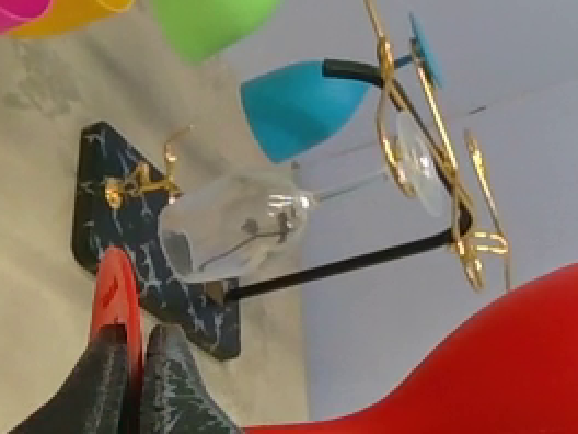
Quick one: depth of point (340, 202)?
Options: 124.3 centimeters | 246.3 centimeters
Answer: 124.3 centimeters
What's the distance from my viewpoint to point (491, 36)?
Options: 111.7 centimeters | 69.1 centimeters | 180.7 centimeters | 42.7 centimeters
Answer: 111.7 centimeters
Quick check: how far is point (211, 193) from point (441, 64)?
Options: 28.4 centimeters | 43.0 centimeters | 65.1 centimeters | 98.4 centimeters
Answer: 65.1 centimeters
